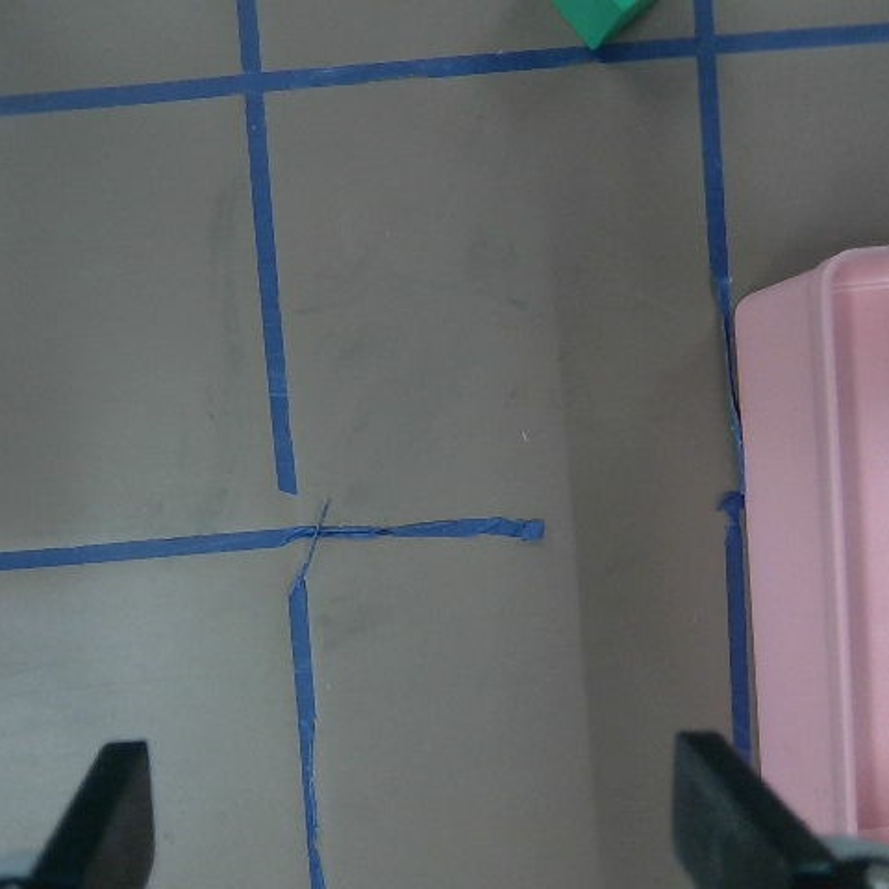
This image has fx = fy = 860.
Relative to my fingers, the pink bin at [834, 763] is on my right.
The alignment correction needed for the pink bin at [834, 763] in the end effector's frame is 21 cm to the right and 10 cm down.
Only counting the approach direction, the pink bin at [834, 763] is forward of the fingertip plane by 21 cm.
